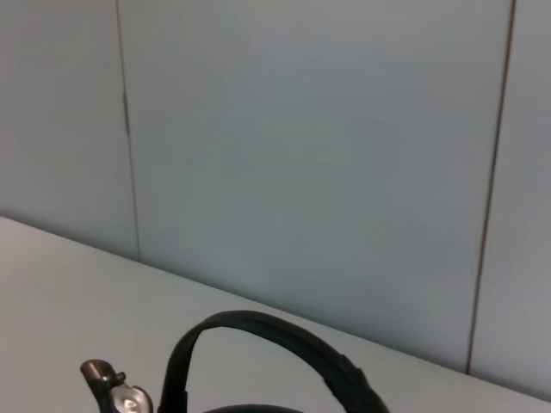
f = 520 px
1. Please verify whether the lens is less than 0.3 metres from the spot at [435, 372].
no
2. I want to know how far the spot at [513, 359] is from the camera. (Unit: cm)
43.0 centimetres
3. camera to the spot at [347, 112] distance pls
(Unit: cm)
45.5 centimetres
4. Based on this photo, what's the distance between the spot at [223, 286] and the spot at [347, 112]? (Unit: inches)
10.0 inches
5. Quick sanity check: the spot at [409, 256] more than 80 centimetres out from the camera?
no
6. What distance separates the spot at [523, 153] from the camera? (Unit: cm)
38.7 centimetres
